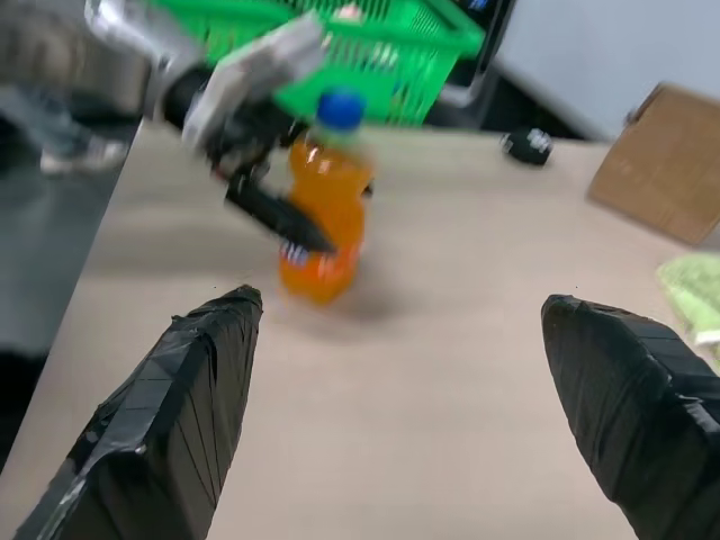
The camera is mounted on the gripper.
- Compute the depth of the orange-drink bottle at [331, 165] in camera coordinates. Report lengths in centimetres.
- 28.3 centimetres.
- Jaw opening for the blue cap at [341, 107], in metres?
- 0.029 metres.
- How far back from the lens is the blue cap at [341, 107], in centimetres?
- 27.4 centimetres.
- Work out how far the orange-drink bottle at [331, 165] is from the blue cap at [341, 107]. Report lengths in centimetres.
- 3.6 centimetres.
